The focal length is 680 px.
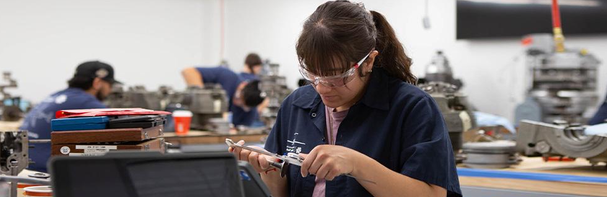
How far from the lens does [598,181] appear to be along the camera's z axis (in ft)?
8.00

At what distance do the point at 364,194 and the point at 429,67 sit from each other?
4319 mm

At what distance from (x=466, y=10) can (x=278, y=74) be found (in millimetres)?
3146

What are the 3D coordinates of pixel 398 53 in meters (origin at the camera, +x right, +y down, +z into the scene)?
(0.24, -0.12, 1.75)

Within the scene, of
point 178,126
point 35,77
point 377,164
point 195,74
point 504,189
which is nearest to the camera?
point 377,164

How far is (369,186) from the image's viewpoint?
153cm

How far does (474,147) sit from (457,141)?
0.08 metres

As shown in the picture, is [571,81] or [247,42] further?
[247,42]

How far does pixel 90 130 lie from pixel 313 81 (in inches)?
24.8

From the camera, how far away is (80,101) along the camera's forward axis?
3.60 metres

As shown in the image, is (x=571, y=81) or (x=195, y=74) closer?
(x=571, y=81)

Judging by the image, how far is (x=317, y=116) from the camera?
1.81 metres

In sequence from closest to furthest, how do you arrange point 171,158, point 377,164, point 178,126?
point 171,158
point 377,164
point 178,126

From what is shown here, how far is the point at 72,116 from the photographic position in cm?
185

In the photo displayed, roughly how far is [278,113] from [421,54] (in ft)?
18.9

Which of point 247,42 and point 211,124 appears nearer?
point 211,124

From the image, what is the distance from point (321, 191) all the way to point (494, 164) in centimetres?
127

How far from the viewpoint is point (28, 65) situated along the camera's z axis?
8936 mm

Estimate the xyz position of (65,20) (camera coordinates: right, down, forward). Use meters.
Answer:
(-3.28, -1.07, 9.28)

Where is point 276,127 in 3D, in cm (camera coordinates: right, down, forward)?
(-8, 8, 193)

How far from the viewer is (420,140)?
160 centimetres

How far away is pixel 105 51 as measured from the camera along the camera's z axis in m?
9.60

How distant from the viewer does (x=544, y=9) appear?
6353 mm
